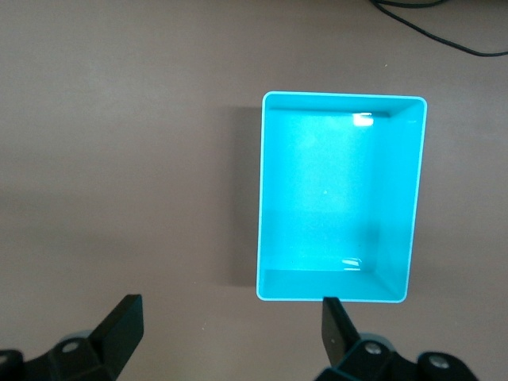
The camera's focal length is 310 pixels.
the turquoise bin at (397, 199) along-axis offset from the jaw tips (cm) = 33.0
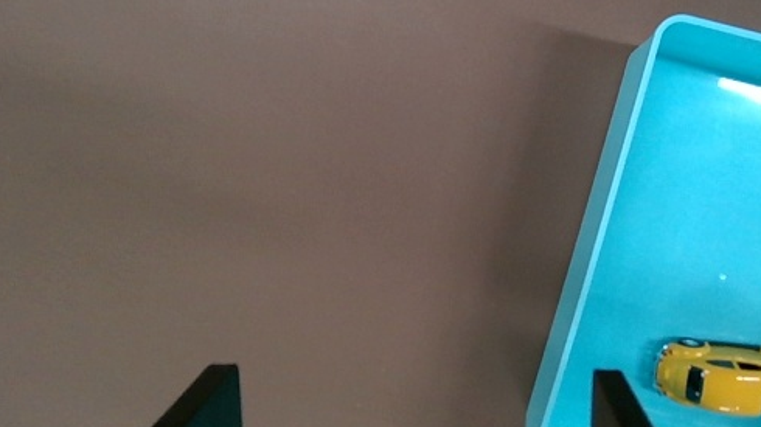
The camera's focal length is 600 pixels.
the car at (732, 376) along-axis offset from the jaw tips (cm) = 23.4
